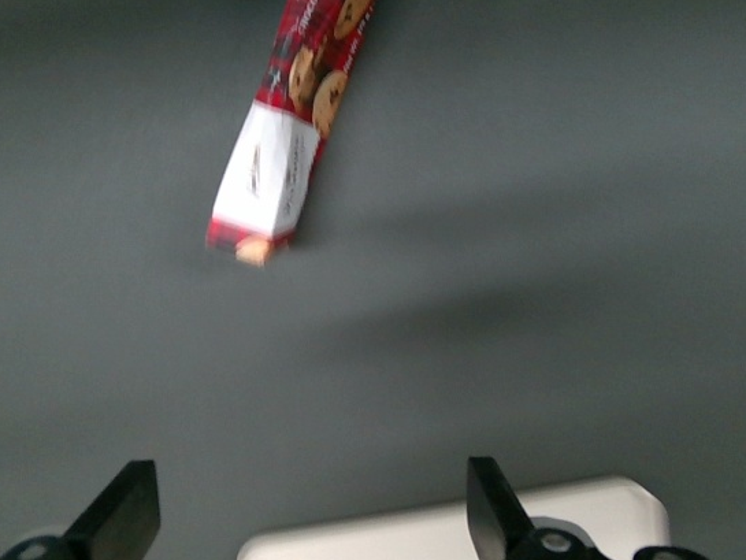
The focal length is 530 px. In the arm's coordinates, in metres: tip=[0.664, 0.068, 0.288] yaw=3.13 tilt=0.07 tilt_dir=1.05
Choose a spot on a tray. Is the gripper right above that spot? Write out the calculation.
Tray: pixel (452, 559)
Spot straight below the gripper: (340, 287)
Error right in the picture: about 0.093 m
Error up in the picture: about -0.239 m
Picture right, in the arm's axes = (cos(yaw), sin(yaw)) = (cos(3.13), sin(3.13)) = (-1.000, 0.012)
Picture up, in the arm's axes = (-sin(yaw), cos(yaw)) = (-0.012, -1.000)
Move = error right * picture right + error up * picture up = 0.093 * (-1.000, 0.012) + (-0.239) * (-0.012, -1.000) = (-0.090, 0.240) m
Target = tip + move = (0.664, 0.068) + (-0.090, 0.240) = (0.574, 0.308) m
Length of the move = sqrt((-0.090)^2 + 0.240^2) = 0.256 m
Lined up (within 0.02 m)? 0.256 >= 0.02, so no
